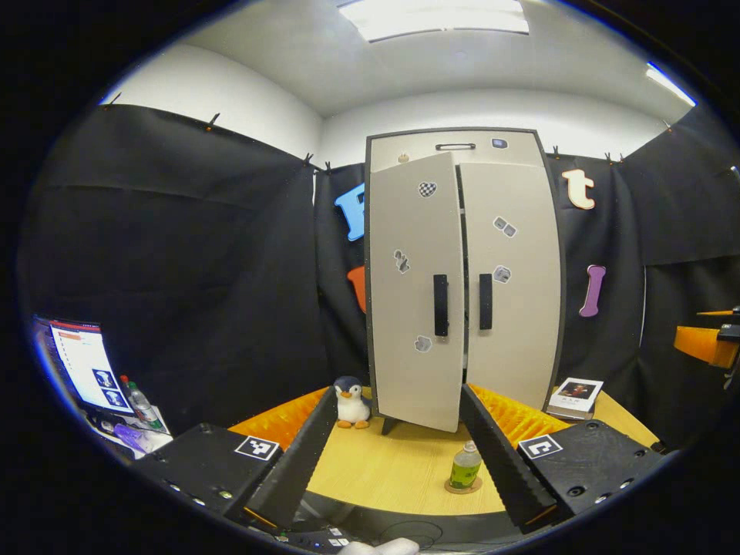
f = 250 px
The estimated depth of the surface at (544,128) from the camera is 43 in.
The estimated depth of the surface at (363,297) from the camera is 50 in.
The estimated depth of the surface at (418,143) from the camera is 23 in.
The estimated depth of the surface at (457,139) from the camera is 22 in.
